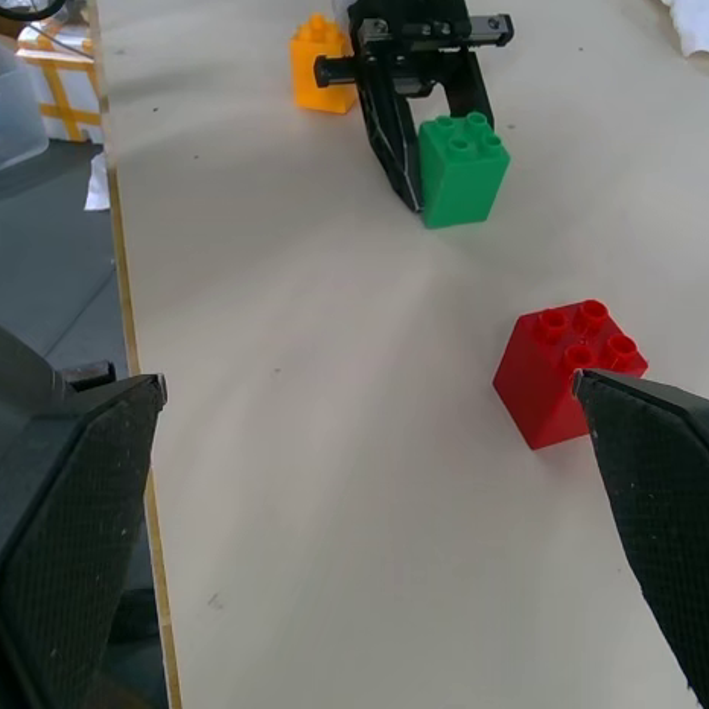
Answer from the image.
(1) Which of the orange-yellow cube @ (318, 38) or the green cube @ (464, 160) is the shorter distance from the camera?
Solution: The green cube.
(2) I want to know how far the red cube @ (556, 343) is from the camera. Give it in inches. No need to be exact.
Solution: 7 in.
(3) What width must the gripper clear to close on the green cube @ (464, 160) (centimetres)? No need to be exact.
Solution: 4 cm.
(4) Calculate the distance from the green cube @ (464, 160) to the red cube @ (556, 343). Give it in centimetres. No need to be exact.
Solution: 10 cm.
